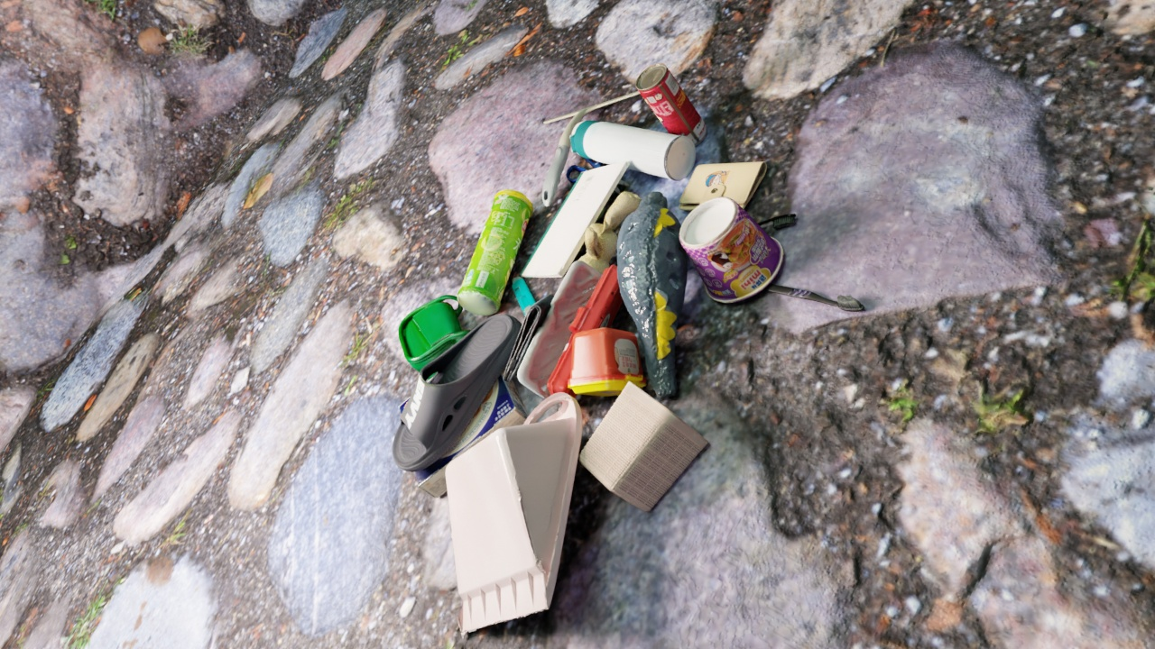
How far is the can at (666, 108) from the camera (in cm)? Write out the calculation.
Edges: (645, 68), (700, 142)
Physical span ≈ 13.8 cm
Apparent span = √((700 - 645)² + (142 - 68)²) = 92 px
Focal length ≈ 830 px
Depth = focal length × physical span / apparent span = 830 × 13.8 / 92 = 124.5 cm
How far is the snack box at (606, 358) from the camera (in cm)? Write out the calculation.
Edges: (568, 381), (645, 381)
Physical span ≈ 9.8 cm
Apparent span = 645 - 568 = 77 px
Depth = focal length × physical span / apparent span = 830 × 9.8 / 77 = 105.6 cm
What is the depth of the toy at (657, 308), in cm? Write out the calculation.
Edges: (659, 192), (659, 399)
Physical span ≈ 27.2 cm
Apparent span = 399 - 192 = 207 px
Depth = focal length × physical span / apparent span = 830 × 27.2 / 207 = 109.1 cm
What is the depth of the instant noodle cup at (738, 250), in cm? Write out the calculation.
Edges: (706, 201), (758, 294)
Physical span ≈ 13.4 cm
Apparent span = √((758 - 706)² + (294 - 201)²) = 107 px
Depth = focal length × physical span / apparent span = 830 × 13.4 / 107 = 103.9 cm
